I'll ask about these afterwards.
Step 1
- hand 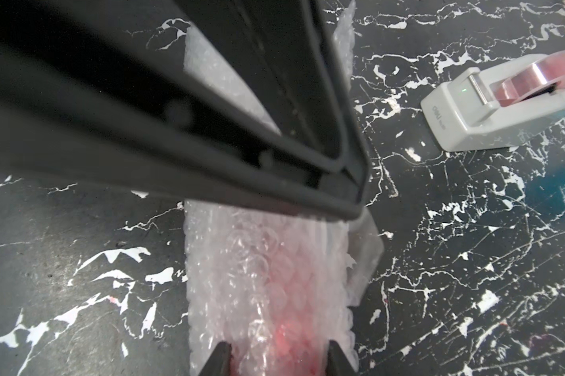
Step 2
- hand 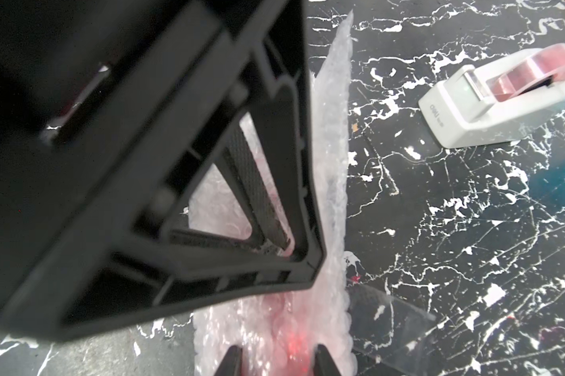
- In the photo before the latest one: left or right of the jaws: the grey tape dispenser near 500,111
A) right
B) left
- A) right
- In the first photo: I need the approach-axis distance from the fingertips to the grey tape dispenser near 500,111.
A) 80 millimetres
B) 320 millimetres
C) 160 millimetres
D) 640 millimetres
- C) 160 millimetres
